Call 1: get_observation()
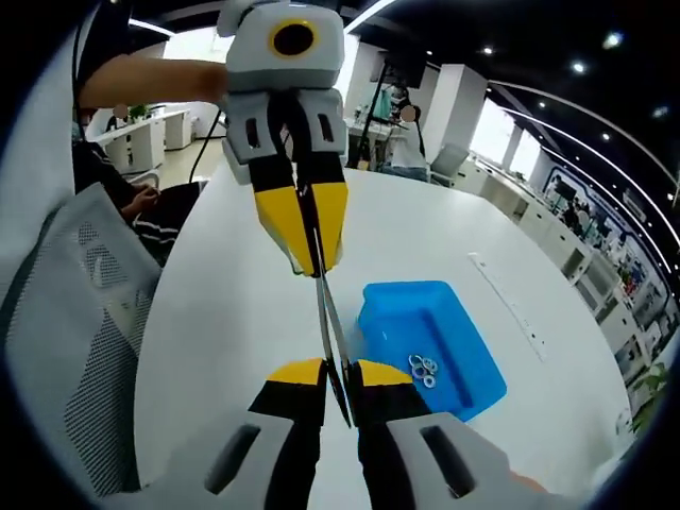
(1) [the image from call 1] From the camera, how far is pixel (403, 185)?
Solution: roughly 0.706 meters
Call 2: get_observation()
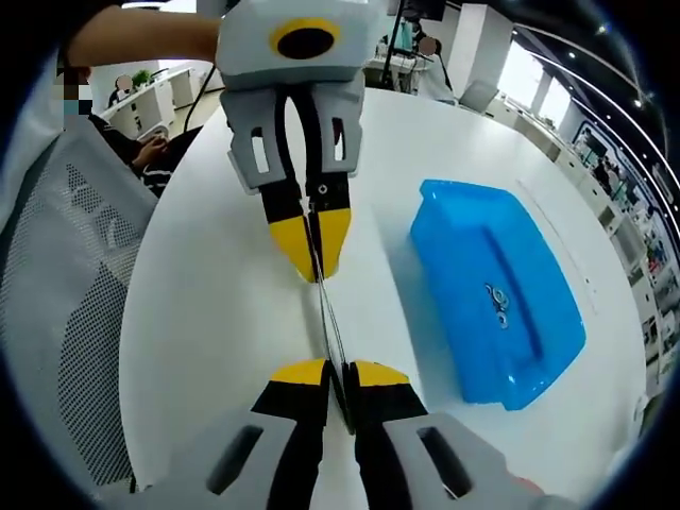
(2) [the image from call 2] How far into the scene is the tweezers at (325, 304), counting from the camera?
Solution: roughly 0.149 meters
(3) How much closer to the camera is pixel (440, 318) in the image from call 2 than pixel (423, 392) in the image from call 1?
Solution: 0.049 meters
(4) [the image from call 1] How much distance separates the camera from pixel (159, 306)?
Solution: roughly 0.203 meters
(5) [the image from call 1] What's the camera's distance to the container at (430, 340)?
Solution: roughly 0.257 meters
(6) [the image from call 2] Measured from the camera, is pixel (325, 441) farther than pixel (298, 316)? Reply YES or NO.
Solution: NO
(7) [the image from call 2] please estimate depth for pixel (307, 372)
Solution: roughly 0.089 meters
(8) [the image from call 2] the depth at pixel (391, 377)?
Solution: roughly 0.087 meters
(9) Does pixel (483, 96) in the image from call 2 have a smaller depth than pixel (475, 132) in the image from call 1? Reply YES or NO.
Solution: YES
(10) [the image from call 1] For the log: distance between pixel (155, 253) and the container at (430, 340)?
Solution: roughly 0.805 meters
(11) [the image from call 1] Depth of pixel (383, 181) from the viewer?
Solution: roughly 0.689 meters
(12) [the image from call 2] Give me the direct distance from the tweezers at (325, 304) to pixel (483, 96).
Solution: roughly 2.477 meters
